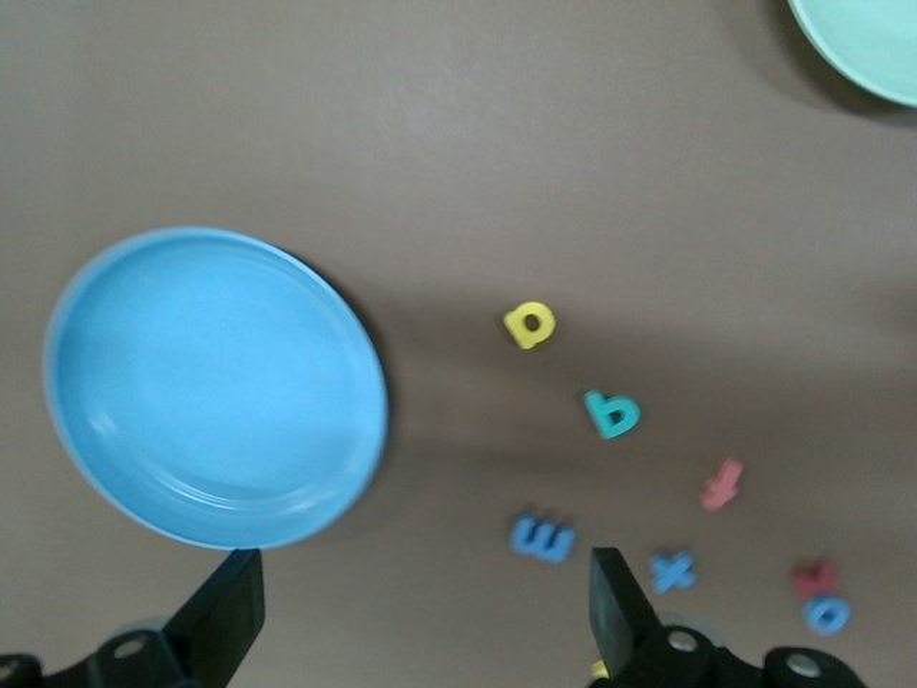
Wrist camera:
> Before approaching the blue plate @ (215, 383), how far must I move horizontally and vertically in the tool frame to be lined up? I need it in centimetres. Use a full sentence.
The sideways and vertical offset from the gripper's axis to the blue plate @ (215, 383) is 14.3 centimetres left and 2.6 centimetres up.
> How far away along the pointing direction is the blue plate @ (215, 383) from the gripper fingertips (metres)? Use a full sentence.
The blue plate @ (215, 383) lies ahead of the gripper tips, along the gripper axis, by 0.180 metres.
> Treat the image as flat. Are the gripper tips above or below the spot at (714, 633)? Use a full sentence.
In the image, the gripper tips are above the spot at (714, 633).
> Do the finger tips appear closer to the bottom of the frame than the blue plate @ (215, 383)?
Yes.
